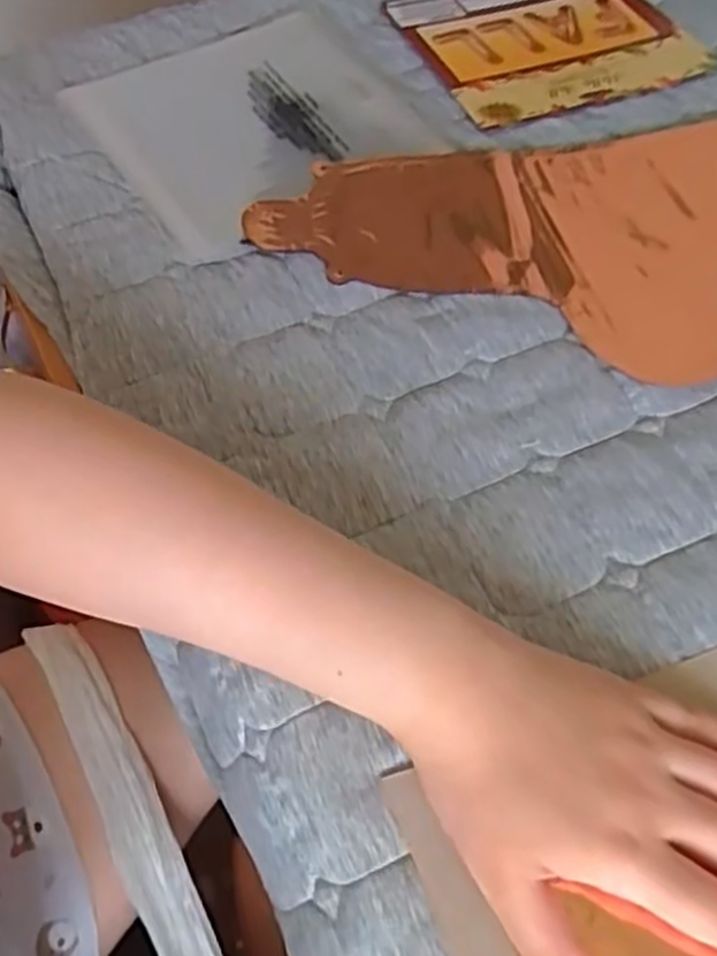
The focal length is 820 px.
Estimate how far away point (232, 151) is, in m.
0.568
